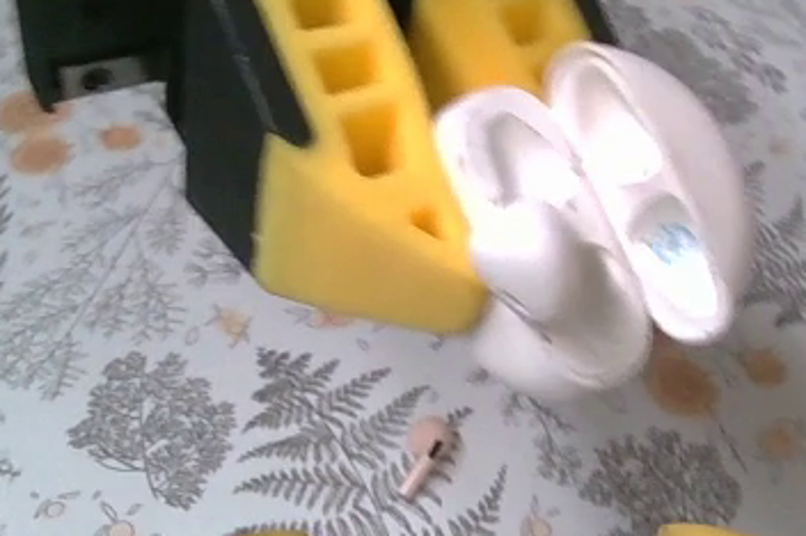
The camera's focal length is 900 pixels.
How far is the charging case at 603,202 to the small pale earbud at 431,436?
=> approx. 0.214 metres
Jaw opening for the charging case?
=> approx. 0.041 metres
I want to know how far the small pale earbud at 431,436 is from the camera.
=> approx. 0.331 metres
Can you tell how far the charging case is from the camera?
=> approx. 0.136 metres
